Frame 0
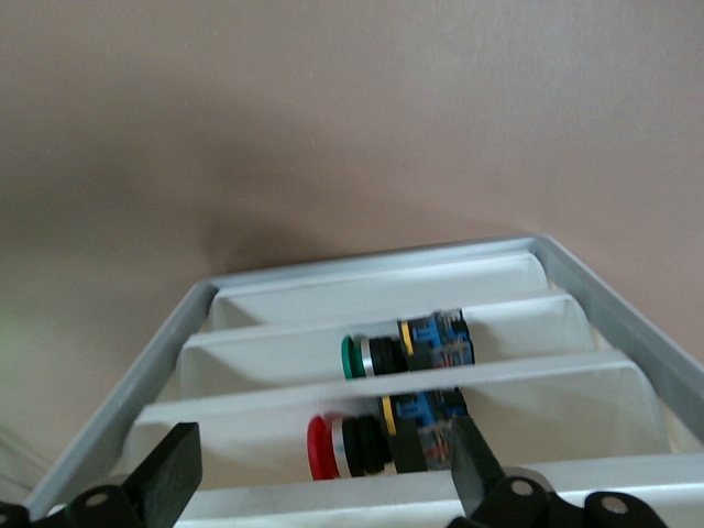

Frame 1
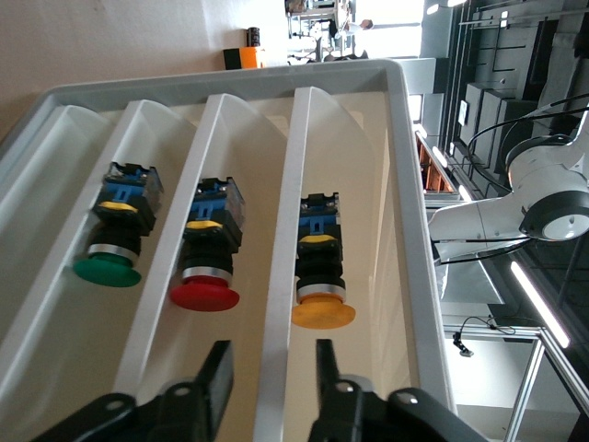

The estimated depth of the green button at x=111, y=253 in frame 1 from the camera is twenty-one centimetres.
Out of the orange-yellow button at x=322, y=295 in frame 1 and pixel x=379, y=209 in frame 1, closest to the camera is the orange-yellow button at x=322, y=295 in frame 1.
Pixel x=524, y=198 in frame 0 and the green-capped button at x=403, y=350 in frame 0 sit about sixteen centimetres from each other.
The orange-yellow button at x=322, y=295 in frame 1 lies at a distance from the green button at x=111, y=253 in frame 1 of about thirteen centimetres.
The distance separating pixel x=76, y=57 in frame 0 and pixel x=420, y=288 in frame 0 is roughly twenty-nine centimetres.
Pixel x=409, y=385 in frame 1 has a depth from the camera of fourteen centimetres.
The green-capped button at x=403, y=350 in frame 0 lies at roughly twenty-five centimetres from the camera.
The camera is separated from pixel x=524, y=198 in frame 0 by thirty-two centimetres.
